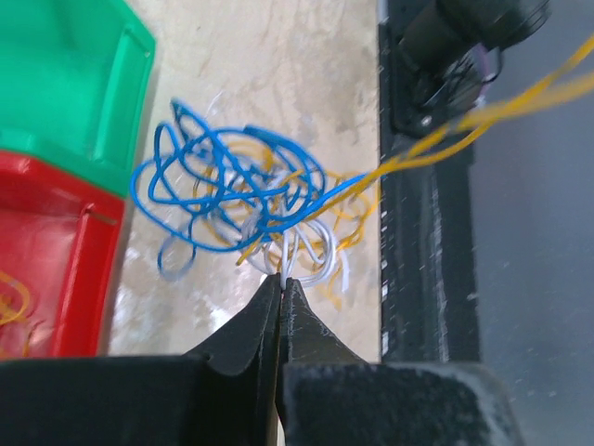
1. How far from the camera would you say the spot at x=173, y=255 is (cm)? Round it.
About 26 cm.
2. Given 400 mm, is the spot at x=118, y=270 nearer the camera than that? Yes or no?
Yes.
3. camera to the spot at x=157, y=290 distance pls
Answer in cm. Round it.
I'd estimate 25 cm.
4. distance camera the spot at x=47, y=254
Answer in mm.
About 224 mm from the camera.
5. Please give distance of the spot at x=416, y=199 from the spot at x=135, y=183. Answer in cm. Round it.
My estimate is 25 cm.
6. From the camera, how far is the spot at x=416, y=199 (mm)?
358 mm, roughly.
